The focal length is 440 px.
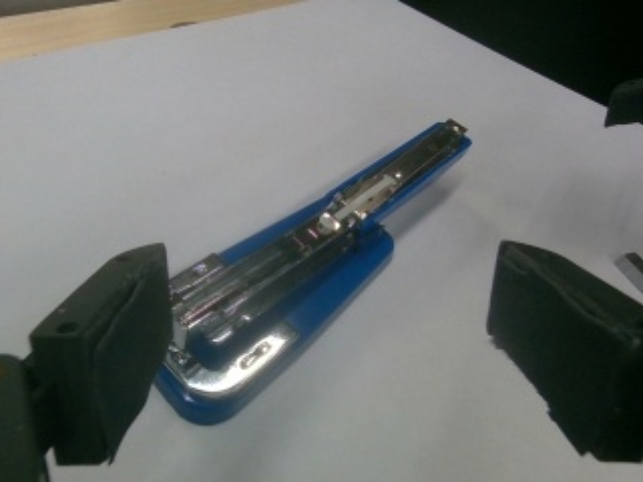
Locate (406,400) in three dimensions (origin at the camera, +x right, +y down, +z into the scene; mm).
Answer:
(35, 66, 184)

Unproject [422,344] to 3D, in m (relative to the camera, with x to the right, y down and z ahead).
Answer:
(0.046, 0.048, 0.205)

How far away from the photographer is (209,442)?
0.497 ft

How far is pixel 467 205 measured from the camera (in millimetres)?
284

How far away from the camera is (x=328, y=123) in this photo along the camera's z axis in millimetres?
308

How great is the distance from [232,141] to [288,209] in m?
0.06

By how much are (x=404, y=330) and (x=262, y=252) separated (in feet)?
0.26

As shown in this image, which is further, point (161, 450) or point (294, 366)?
point (294, 366)

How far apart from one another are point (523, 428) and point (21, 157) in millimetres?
271

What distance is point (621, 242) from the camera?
11.86 inches

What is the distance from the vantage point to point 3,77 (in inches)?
9.87

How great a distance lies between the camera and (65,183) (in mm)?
210

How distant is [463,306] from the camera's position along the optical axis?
22.7 centimetres

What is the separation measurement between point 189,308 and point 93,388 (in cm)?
8.9

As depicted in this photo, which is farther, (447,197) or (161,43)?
(161,43)

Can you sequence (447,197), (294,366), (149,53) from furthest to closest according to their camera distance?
(149,53), (447,197), (294,366)

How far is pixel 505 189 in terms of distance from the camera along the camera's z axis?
30.7cm
